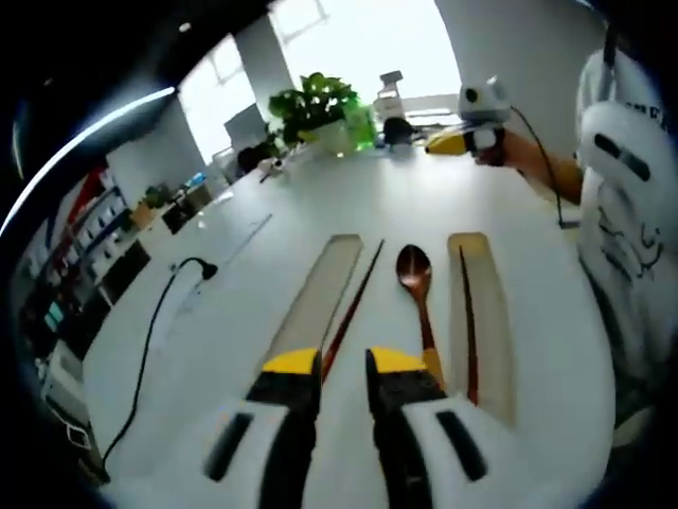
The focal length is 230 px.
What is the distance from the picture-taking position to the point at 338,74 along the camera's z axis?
1872 mm

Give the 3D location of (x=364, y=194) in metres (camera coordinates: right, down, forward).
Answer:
(0.039, -0.118, 0.441)

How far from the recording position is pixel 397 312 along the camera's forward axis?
21.0cm

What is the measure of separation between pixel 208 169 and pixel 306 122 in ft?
12.309

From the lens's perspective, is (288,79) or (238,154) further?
(288,79)

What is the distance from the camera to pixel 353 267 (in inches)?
10.99

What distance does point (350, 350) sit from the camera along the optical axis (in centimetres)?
19.1

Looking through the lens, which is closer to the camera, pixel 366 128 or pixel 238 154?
pixel 366 128

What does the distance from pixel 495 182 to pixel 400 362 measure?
1.352ft

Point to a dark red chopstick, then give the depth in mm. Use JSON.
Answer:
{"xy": [356, 302], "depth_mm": 233}

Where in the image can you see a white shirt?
[625,203]

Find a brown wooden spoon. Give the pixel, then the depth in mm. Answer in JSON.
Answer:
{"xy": [415, 278], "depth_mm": 221}

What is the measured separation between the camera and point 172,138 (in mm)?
3060

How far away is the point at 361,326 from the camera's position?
0.690ft

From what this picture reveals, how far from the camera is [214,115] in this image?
2593 mm

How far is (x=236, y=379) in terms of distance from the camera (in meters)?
0.191

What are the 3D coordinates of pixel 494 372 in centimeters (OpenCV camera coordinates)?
(11.9, 9.6, 12.8)

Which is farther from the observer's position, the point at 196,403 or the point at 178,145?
the point at 178,145

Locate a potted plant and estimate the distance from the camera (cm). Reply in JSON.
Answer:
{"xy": [318, 106], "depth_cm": 71.3}

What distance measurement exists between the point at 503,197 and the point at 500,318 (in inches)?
9.56

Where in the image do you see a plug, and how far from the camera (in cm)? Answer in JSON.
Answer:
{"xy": [209, 271], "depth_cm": 36.6}

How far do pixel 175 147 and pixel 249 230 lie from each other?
188.31 inches
